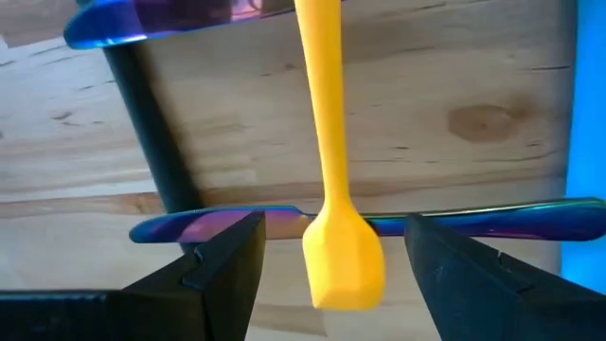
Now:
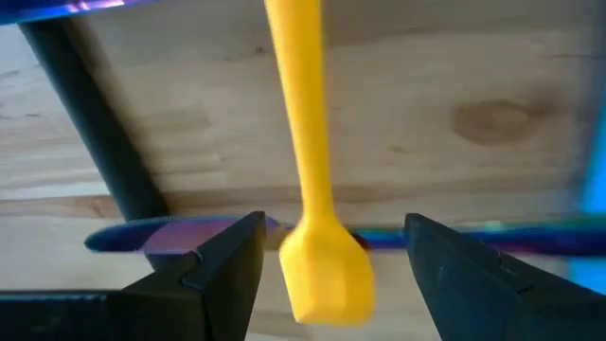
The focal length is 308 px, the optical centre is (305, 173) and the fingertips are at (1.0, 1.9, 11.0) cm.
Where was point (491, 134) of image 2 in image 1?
[481, 134]
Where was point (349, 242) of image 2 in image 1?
[364, 230]
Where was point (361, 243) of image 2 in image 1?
[375, 231]
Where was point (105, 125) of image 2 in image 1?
[158, 129]
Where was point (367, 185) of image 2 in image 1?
[379, 180]
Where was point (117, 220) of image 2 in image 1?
[157, 214]
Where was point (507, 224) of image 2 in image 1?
[499, 209]
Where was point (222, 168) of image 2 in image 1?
[253, 166]
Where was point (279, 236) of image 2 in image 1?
[303, 224]
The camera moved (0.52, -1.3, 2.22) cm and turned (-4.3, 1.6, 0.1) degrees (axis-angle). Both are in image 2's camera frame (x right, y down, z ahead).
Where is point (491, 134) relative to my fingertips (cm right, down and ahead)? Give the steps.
Match in image 1: (481, 134)
Lens distortion: small
With the camera's turn undone = (481, 134) rotated by (4.3, -1.6, -0.1) degrees = (472, 111)
Shift in y = 111 - 134 = -23 px
Pixels from centre = 111 - 173 = -62 px
Depth = (focal length * move down - pixels from centre * move ahead) / shift = (308 * (-1.3) - (-62) * 2.22) / (-23) = (-400.4 - (-137.64)) / (-23) = -262.76 / (-23) = 11.4 cm
Right of the camera = (x - centre x) * depth / focal length = (491 - 305) * 11.4 / 308 = 6.9 cm
Down from the camera = (y - centre y) * depth / focal length = (134 - 173) * 11.4 / 308 = -1.4 cm
Offset = (right, down, depth) - fingertips = (6.9, -1.4, 11.4) - (1.0, 1.9, 11.0) = (5.9, -3.3, 0.4) cm
Is that point where the fingertips would close? no
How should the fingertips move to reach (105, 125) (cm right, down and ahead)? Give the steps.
Match in image 1: (158, 129)
Lens distortion: small
With the camera's turn undone = (158, 129) rotated by (4.3, -1.6, -0.1) degrees = (145, 105)
Shift in x = 145 - 105 = 40 px
Pixels from centre = 145 - 305 = -160 px
Depth = (focal length * move right - pixels from centre * move ahead) / shift = (308 * 0.52 - (-160) * 2.22) / 40 = (160.16 - (-355.2)) / 40 = 515.36 / 40 = 12.9 cm
Right of the camera = (x - centre x) * depth / focal length = (105 - 305) * 12.9 / 308 = -8.4 cm
Down from the camera = (y - centre y) * depth / focal length = (125 - 173) * 12.9 / 308 = -2.0 cm
Offset = (right, down, depth) - fingertips = (-8.4, -2.0, 12.9) - (1.0, 1.9, 11.0) = (-9.4, -3.9, 1.9) cm
Is that point where the fingertips would close? no
